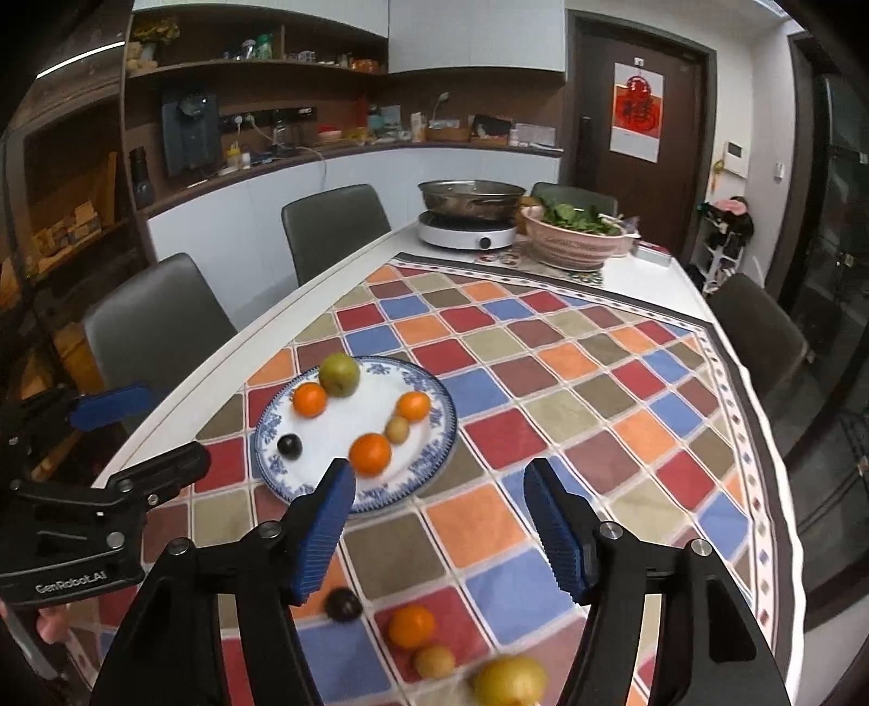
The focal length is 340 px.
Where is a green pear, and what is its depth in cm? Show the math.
Pixel: (338, 373)
Endpoints: (339, 352), (339, 398)
Size in the image = 398 - 352 = 46 px
Real size ≈ 5.1 cm
Depth = focal length · real size / size in the image = 340 · 5.1 / 46 = 37.7 cm
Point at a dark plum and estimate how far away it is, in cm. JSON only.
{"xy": [289, 446], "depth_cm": 29.6}
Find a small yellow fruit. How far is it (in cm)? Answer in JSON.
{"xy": [435, 661], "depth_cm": 15.7}
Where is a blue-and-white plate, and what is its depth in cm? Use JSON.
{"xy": [440, 435], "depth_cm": 32.3}
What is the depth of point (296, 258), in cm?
77.5
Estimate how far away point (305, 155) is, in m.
1.02
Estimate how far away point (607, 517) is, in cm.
25.8
